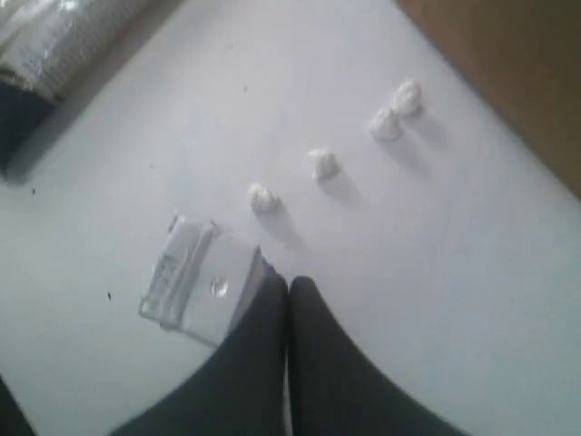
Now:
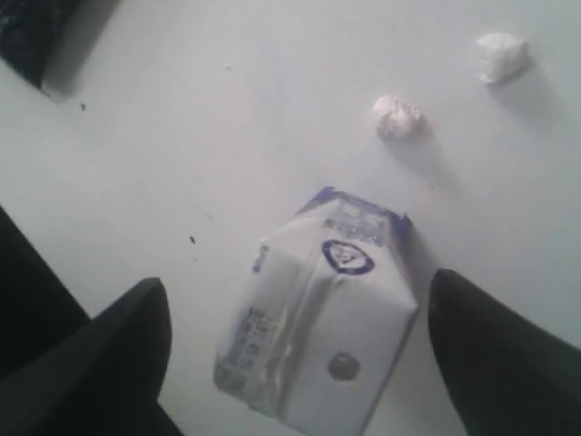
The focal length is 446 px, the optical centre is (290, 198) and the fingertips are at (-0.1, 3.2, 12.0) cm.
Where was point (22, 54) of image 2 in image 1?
out of view
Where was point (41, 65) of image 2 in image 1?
[6, 158]
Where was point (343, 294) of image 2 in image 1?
[219, 241]
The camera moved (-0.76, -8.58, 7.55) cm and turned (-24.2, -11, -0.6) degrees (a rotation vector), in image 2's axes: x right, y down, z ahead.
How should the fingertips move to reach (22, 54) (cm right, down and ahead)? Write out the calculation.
In image 1: out of view, so can't triangulate
Depth: about 20.9 cm
Right of the camera: about -12.4 cm
Down from the camera: about -6.6 cm
Offset = (right, down, depth) - fingertips = (-12.4, -6.6, 20.9) - (-0.1, 3.2, 12.0) = (-12.3, -9.8, 8.9) cm
Would closing now pinch that exact spot? no
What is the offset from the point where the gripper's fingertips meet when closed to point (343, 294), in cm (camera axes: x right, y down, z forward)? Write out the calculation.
In image 1: (219, 241)
Lens distortion: small
Without the rotation = (219, 241) rotated by (24.2, 11, 0.6) degrees = (306, 47)
Disparity in y = 47 - 294 = -247 px
Pixels from centre = 47 - 198 = -151 px
Depth = (focal length * move down - pixels from centre * move ahead) / disparity = (446 * (-8.58) - (-151) * 7.55) / (-247) = (-3826.68 - (-1140.05)) / (-247) = -2686.63 / (-247) = 10.9 cm
Right of the camera = (x - centre x) * depth / focal length = (343 - 290) * 10.9 / 446 = 1.3 cm
Down from the camera = (y - centre y) * depth / focal length = (294 - 198) * 10.9 / 446 = 2.3 cm
Offset = (right, down, depth) - fingertips = (1.3, 2.3, 10.9) - (-0.1, 3.2, 12.0) = (1.4, -0.9, -1.1) cm
Would closing now pinch that exact spot? maybe
